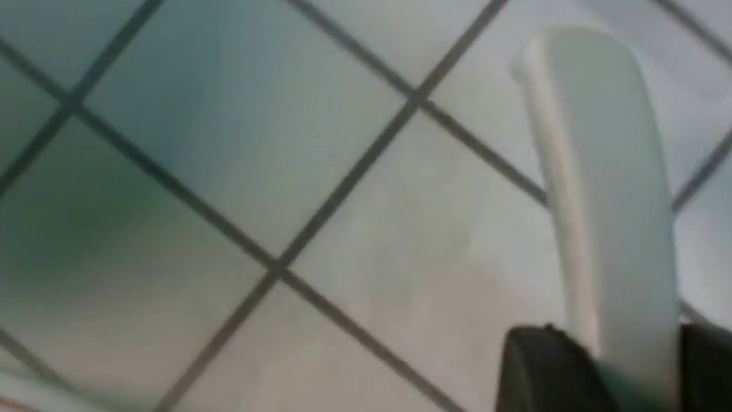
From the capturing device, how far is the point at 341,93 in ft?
0.53

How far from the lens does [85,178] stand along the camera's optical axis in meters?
0.16

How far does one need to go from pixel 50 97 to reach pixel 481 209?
8.3cm

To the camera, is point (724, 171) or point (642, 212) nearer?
point (642, 212)

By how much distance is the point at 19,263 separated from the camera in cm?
15.8

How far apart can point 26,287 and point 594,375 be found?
107 mm

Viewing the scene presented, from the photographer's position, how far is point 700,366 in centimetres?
10.5

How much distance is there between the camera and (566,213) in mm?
112

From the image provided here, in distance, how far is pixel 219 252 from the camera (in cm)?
16.0

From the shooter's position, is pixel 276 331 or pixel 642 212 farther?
pixel 276 331

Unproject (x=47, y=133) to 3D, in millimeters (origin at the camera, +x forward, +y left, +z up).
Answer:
(158, 59, 13)

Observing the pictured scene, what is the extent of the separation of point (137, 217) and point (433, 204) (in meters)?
0.06

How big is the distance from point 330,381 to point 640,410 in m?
0.07

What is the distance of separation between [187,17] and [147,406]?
73 mm

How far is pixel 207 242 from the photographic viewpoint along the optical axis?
0.526 feet

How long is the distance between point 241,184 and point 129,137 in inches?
0.90

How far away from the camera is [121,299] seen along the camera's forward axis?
0.522ft

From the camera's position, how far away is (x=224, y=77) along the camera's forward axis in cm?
16.1

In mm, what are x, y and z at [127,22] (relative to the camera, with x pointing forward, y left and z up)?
(159, 45, 34)

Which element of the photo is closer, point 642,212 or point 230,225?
point 642,212

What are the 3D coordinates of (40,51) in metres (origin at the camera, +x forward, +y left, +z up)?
(0.158, 0.061, 0.029)
